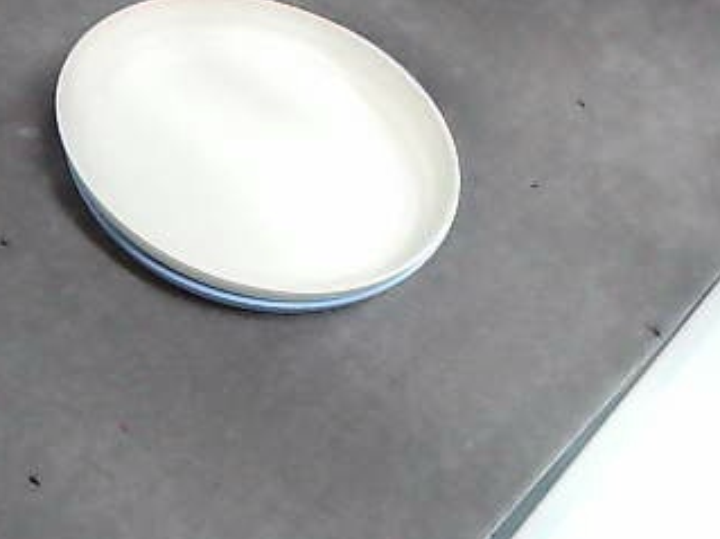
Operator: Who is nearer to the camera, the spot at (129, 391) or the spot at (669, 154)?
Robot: spot at (129, 391)
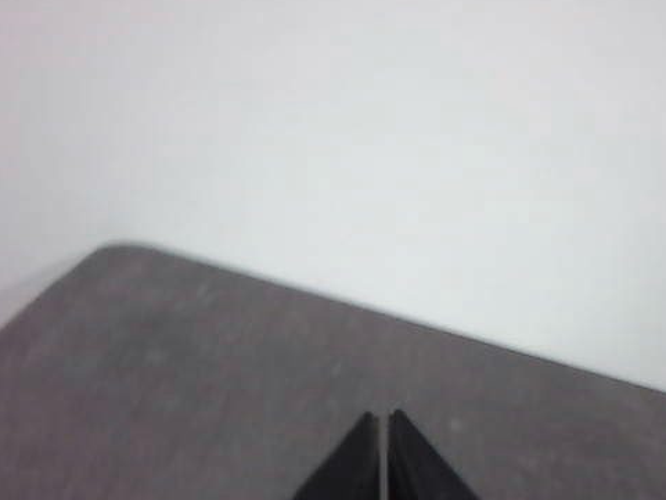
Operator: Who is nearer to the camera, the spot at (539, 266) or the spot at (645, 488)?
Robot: spot at (645, 488)
